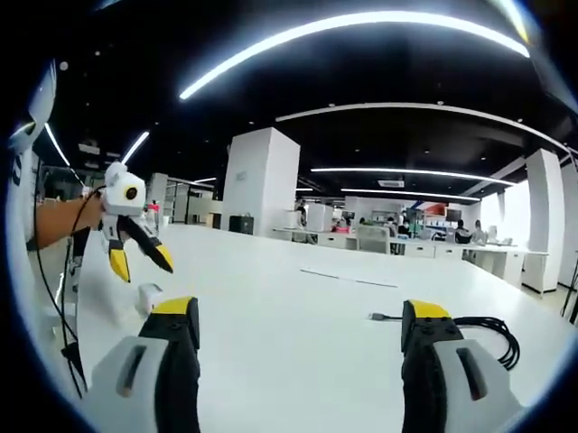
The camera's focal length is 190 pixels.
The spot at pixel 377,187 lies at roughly 197.0 inches from the camera.
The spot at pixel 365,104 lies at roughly 91.5 inches from the camera.
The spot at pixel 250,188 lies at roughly 130.2 inches from the camera.
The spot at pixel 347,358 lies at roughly 6.7 inches from the camera.
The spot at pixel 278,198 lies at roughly 138.9 inches from the camera.
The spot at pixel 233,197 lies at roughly 137.6 inches from the camera.
